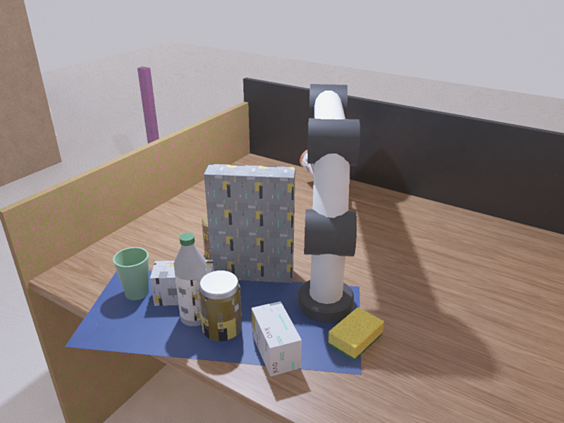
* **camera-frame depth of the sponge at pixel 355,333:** 101.0 centimeters
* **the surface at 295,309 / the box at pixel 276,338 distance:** 18.9 centimeters
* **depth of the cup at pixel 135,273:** 111.0 centimeters
